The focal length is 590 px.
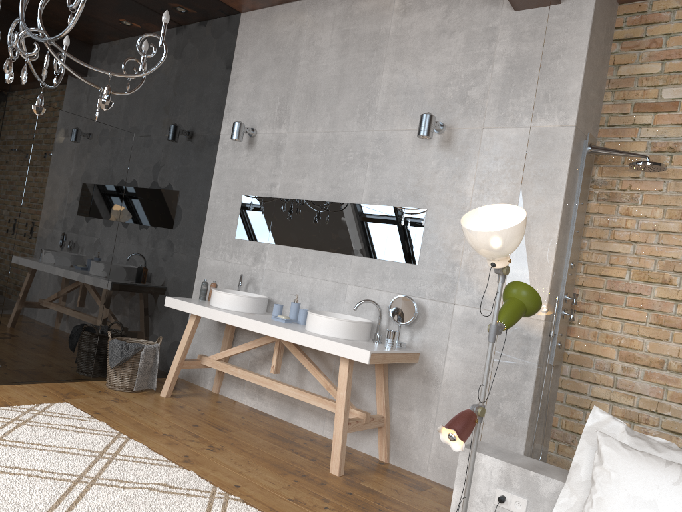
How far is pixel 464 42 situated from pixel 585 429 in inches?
104

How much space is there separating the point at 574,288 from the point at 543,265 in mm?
178

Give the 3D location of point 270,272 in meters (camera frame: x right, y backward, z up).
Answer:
(-0.57, -4.77, -0.13)

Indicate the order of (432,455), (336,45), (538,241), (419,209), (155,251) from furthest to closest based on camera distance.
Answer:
(155,251), (336,45), (419,209), (432,455), (538,241)

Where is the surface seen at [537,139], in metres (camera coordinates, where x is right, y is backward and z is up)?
(0.95, -2.86, 0.56)

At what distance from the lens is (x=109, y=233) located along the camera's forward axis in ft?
15.3

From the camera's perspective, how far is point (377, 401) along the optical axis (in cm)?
391

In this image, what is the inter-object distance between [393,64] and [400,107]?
0.34m

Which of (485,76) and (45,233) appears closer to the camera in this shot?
(485,76)

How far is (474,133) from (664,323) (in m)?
1.79

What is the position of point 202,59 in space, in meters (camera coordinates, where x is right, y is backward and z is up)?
(-1.20, -5.15, 1.71)

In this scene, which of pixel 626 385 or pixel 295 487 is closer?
pixel 626 385

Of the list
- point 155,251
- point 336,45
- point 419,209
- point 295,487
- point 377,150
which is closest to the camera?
point 295,487

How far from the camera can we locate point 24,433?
130 inches

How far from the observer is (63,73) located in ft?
11.7

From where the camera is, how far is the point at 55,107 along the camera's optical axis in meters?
4.23

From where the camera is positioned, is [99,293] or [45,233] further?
[99,293]

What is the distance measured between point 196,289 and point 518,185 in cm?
305

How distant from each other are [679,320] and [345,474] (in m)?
2.04

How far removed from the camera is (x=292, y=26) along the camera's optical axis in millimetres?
4959

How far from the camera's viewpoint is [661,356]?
242 cm

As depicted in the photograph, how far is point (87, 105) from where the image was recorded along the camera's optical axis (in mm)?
4407

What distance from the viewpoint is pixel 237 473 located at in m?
3.25
